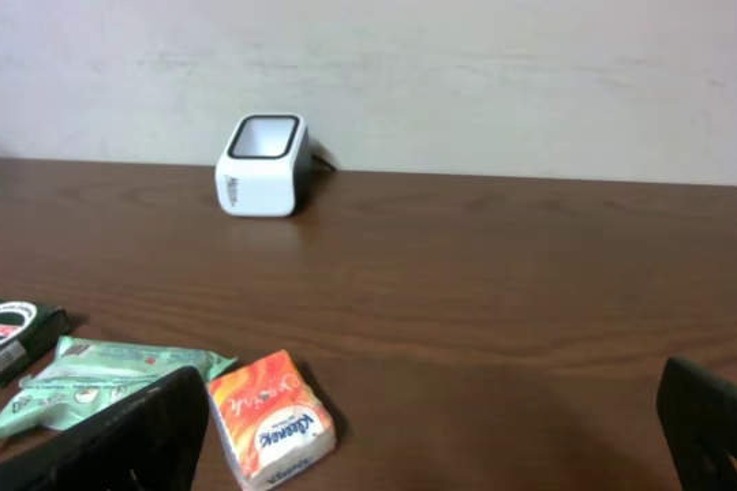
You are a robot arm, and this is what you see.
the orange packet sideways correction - left: 0.081 meters
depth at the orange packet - 0.238 meters
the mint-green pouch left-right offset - left: 0.204 meters
